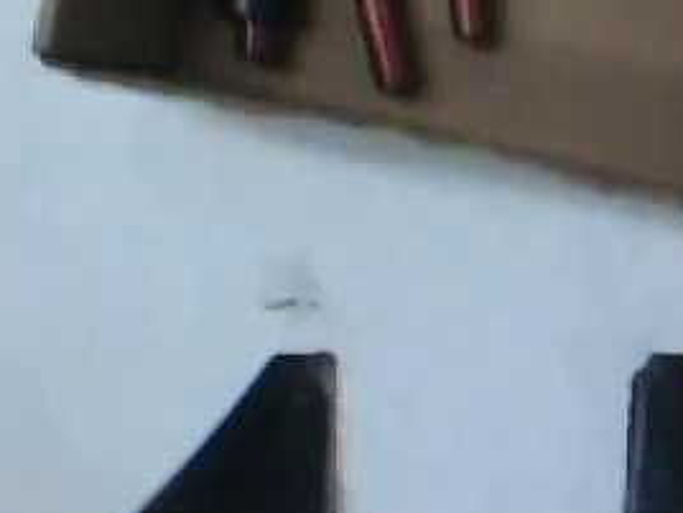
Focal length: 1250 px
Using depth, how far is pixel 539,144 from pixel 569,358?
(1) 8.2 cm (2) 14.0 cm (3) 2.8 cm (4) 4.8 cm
(4)
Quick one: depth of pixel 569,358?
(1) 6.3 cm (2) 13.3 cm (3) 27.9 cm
(3)
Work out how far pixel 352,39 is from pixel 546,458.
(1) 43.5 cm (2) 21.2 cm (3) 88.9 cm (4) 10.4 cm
(4)
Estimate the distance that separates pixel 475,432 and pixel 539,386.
1.8 cm
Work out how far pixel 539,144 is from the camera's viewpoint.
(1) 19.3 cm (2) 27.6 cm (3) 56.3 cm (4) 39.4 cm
(2)
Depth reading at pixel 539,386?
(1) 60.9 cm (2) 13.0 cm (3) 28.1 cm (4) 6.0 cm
(3)
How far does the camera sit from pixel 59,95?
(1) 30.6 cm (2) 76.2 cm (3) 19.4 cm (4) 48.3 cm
(1)
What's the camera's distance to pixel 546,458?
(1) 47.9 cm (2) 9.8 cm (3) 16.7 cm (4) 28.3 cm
(4)
